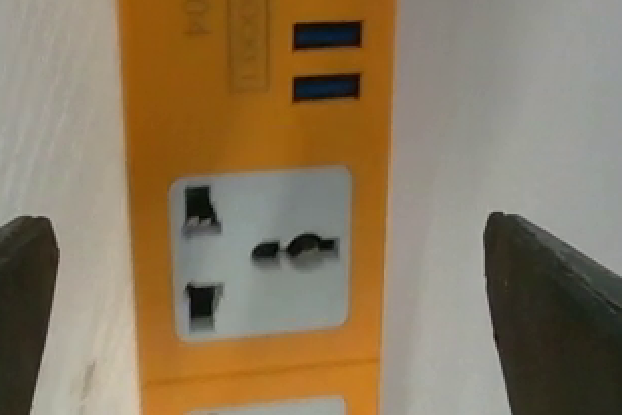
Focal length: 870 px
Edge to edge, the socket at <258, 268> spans 0.035 meters.
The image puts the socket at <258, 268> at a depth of 0.169 meters.
